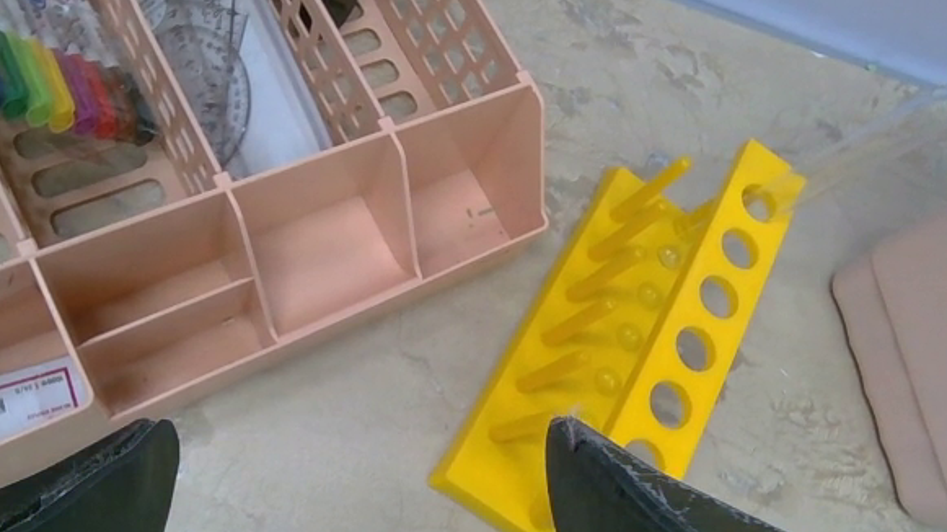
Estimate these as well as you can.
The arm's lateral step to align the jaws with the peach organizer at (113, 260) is 11.3 centimeters to the left.
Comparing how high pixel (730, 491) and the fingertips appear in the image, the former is lower.
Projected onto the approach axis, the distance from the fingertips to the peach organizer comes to 13.8 centimeters.
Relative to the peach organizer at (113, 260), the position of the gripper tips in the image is lower.
